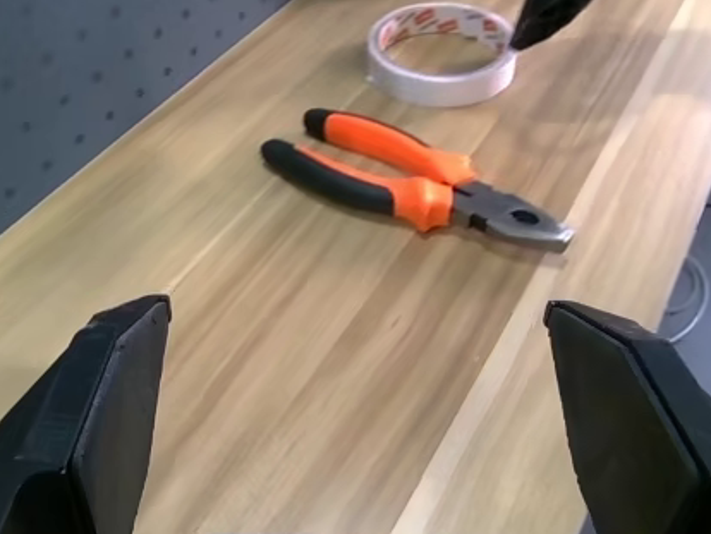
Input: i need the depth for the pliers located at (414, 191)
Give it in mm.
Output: Depth: 314 mm.
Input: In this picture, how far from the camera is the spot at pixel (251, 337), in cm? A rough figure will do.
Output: Somewhere near 28 cm.
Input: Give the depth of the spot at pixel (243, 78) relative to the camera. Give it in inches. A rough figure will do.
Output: Roughly 16 in.
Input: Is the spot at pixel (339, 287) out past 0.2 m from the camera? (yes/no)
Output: yes
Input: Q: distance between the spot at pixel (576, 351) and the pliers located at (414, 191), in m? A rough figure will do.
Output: Around 0.21 m.
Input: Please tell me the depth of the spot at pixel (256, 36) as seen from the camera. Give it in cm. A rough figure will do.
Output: Approximately 43 cm.
